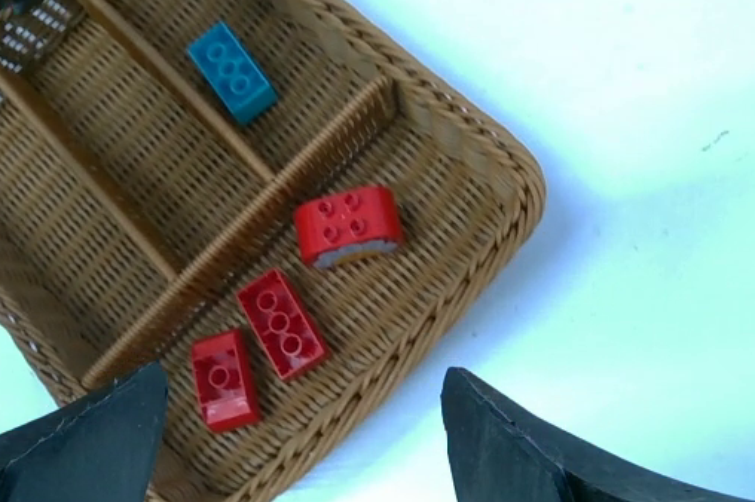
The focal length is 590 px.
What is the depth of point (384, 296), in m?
0.37
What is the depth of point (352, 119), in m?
0.35
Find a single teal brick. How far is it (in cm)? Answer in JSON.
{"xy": [231, 70], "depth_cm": 39.7}
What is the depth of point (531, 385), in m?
0.35
